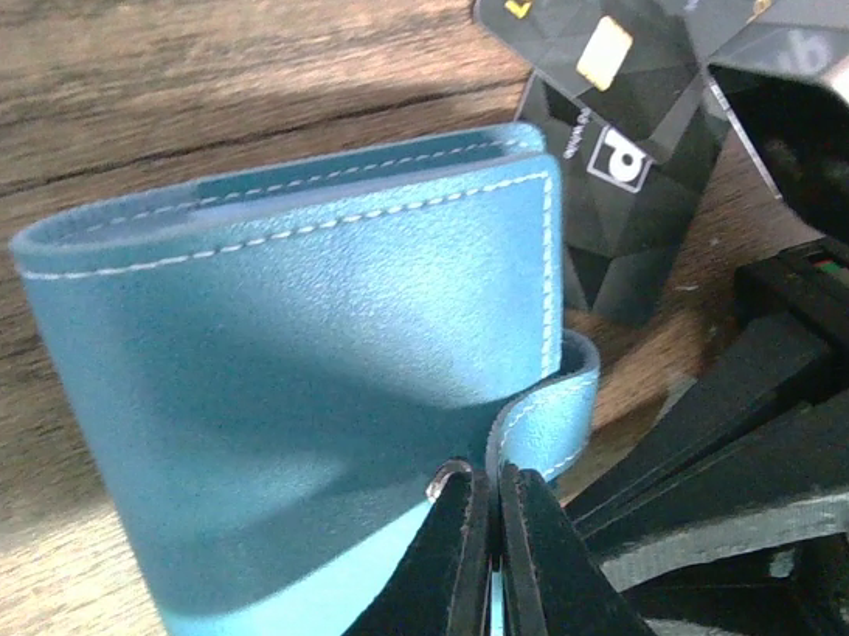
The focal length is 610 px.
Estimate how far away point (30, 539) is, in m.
0.090
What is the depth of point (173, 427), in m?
0.078
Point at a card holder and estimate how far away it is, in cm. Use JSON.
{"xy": [280, 340], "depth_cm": 8.0}
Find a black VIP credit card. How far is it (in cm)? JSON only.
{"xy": [621, 101], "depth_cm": 12.0}
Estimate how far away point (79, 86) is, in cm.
7.7
